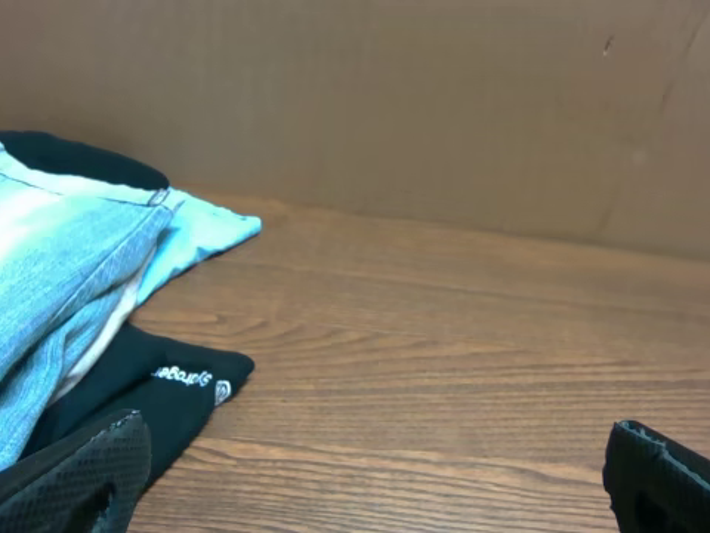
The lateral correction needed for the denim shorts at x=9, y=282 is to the left.
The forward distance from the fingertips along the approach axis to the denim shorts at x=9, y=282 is 7.3 in.
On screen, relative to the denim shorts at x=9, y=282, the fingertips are lower.
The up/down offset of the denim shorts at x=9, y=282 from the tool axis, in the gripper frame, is 2.5 in down.
